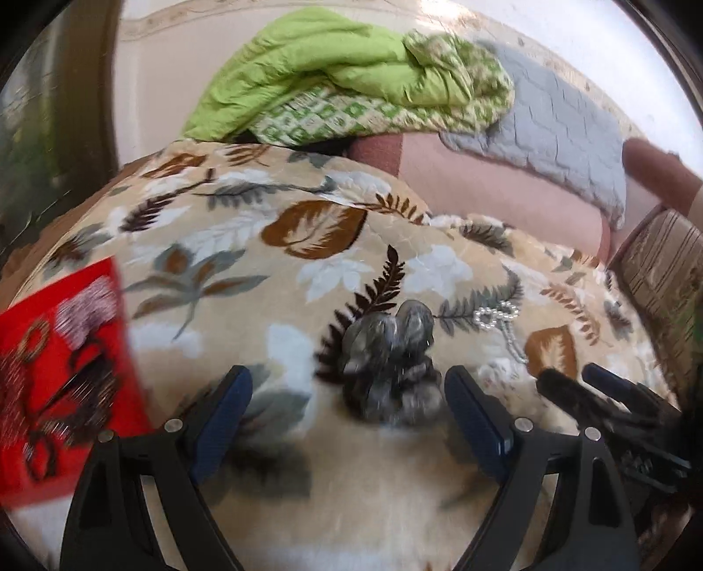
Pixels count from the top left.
**Question:** From the camera's viewpoint, is the spot at (353, 194) closer in than the spot at (235, 195)? (yes/no)
**Answer:** No.

**Question:** Which of the spot at (153, 258) and the spot at (167, 369) is at the greater distance from the camera?
**Answer:** The more distant is the spot at (153, 258).

**Question:** I'd like to know the distance between the spot at (167, 369) and the spot at (235, 195). (in centimeters)
**Answer:** Roughly 29.4 centimetres in a straight line.

**Question:** Between the spot at (340, 230) and the spot at (286, 349), what's closest to the camera?
**Answer:** The spot at (286, 349) is nearer.

**Question:** Kindly provide the distance between the spot at (286, 349) and the spot at (340, 230). (in centimeters)
**Answer:** About 19.5 centimetres, straight-line.

**Question:** Find the distance between the spot at (372, 432) and the camera. (in centimeters)
**Answer:** Somewhere near 19.6 centimetres.

